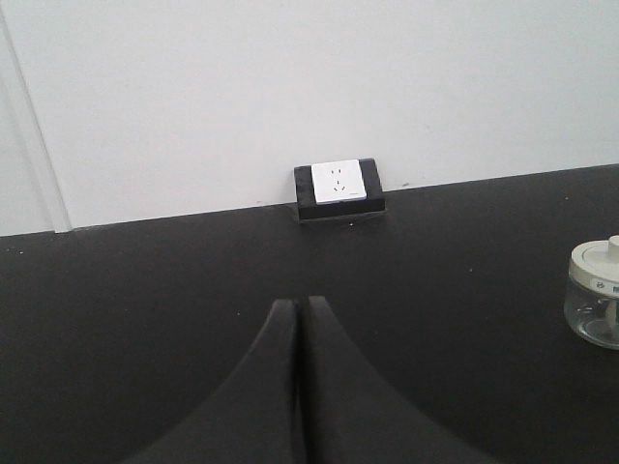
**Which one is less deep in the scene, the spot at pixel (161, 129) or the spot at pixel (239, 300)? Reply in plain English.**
I'd say the spot at pixel (239, 300).

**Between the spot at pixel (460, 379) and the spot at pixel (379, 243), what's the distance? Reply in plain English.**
Roughly 0.284 m in a straight line.

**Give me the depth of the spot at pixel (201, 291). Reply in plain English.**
0.620 m or so.

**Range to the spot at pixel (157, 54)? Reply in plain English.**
Somewhere near 0.775 m.

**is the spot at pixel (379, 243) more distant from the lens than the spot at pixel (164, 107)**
no

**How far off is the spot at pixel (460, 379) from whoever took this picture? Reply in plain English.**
Looks like 0.428 m.

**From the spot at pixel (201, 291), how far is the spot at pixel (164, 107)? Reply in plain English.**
Somewhere around 0.351 m.

